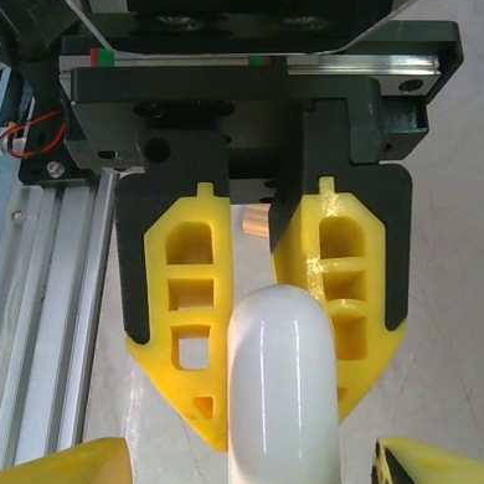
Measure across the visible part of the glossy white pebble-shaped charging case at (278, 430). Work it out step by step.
Actual span ≈ 2.2 cm
Opposite edges: (229, 431), (340, 430)
Span in pixels = √((340 − 229)² + (431 − 430)²) = 111 px
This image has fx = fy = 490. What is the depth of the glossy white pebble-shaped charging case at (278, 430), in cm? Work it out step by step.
Distance from the camera = focal length × actual span / span in pixels = 490 × 2.2 / 111 = 9.7 cm
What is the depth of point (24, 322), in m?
0.367
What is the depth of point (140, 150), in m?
0.109
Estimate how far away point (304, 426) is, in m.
0.092
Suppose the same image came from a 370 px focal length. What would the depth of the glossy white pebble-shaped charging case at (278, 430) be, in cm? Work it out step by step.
Distance from the camera = focal length × actual span / span in pixels = 370 × 2.2 / 111 = 7.3 cm
